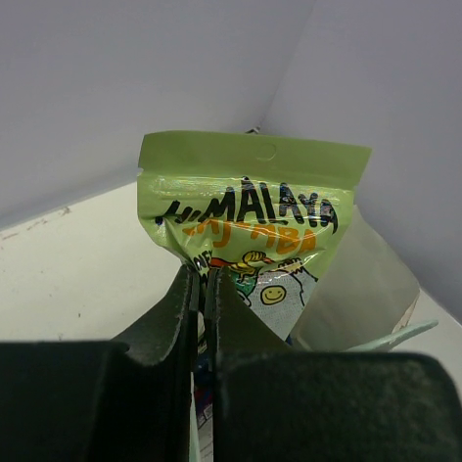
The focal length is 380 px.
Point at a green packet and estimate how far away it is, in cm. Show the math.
Pixel: (256, 207)
Endpoints: (137, 189), (335, 246)
Apparent size = √((335 − 137)² + (246 − 189)²) = 206 px
Actual size ≈ 8.1 cm
Distance = focal length × actual size ÷ apparent size = 380 × 8.1 ÷ 206 = 14.9 cm
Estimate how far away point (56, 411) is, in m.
0.03
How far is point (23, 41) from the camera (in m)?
0.39
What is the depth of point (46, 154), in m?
0.52
